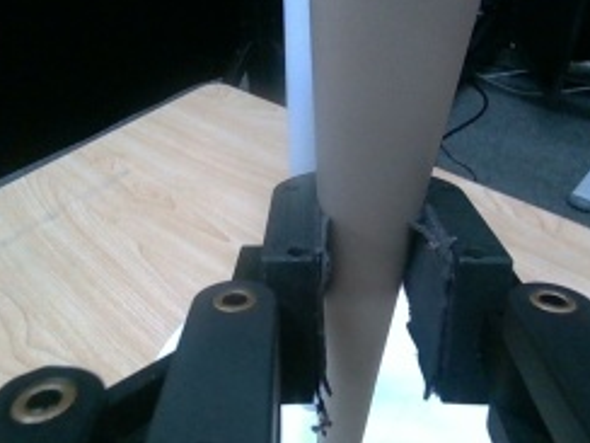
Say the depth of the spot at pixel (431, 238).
Approx. 0.08 m
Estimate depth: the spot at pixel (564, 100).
Approx. 1.64 m
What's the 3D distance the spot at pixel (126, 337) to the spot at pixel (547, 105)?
Approx. 1.63 m
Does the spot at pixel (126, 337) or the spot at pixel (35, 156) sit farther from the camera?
The spot at pixel (35, 156)
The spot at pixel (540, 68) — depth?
Approx. 1.64 m
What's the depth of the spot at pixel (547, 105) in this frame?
Approx. 1.63 m
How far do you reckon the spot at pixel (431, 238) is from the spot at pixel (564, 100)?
Approx. 1.82 m
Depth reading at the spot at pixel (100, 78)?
Approx. 1.46 m
